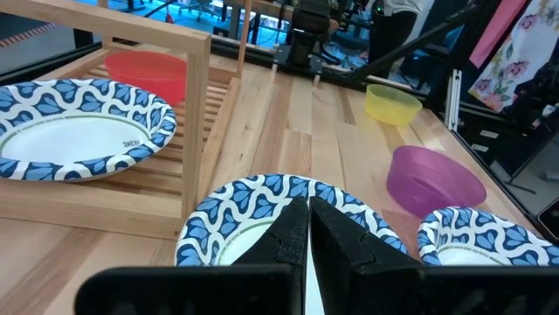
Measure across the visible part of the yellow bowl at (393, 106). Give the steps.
True size ≈ 10.9 cm
Opposite edges: (366, 97), (416, 114)
Size in pixels = sqrt((416 - 366)^2 + (114 - 97)^2) = 53 px
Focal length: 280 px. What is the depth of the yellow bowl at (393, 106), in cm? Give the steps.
Distance from the camera = focal length * true size / size in pixels = 280 * 10.9 / 53 = 57.6 cm
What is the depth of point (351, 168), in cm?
41.5
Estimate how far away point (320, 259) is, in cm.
8.5
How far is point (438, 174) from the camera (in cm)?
40.2
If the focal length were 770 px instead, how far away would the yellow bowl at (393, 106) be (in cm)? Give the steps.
Distance from the camera = focal length * true size / size in pixels = 770 * 10.9 / 53 = 158.4 cm
